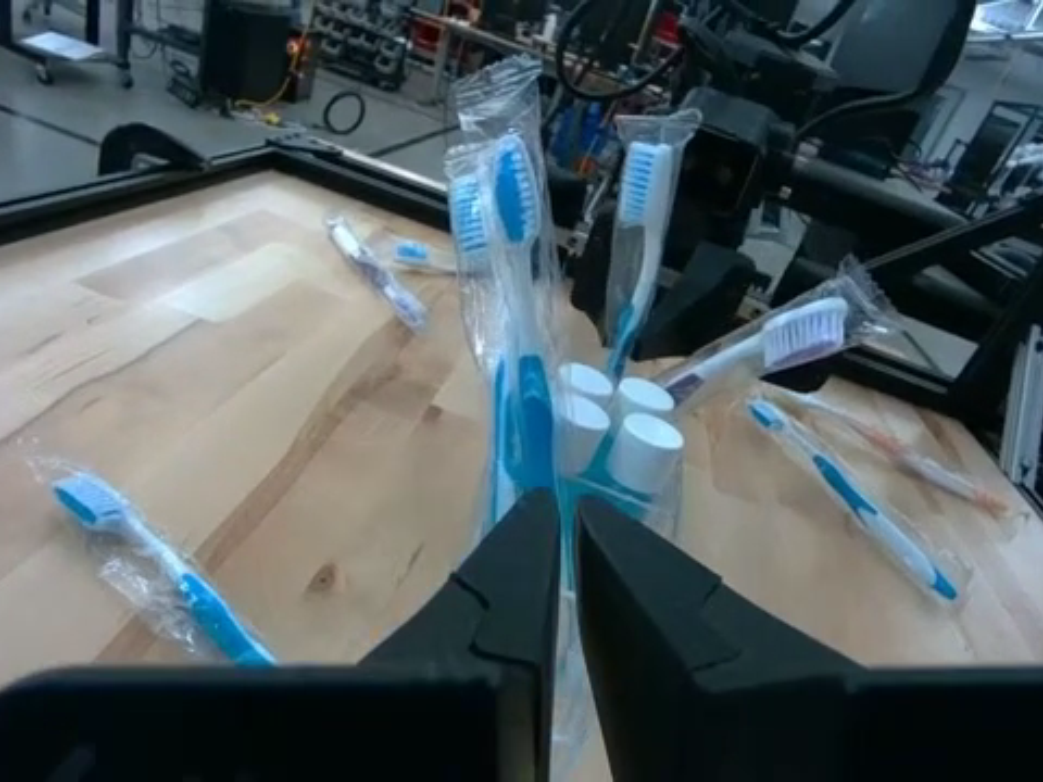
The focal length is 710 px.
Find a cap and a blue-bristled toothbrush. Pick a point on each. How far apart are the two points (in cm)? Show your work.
Cap: at (648, 446), depth ≈ 24.2 cm
Blue-bristled toothbrush: at (883, 531), depth ≈ 42.0 cm
Gap across the image ≈ 19.0 cm
Depth gap = 42.0 - 24.2 = 17.8 cm
Distance = sqrt(gap across the image^2 + depth gap^2) = sqrt(19.0^2 + 17.8^2) = 26.0 cm
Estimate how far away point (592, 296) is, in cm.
35.4
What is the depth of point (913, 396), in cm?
68.4
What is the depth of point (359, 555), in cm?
29.1
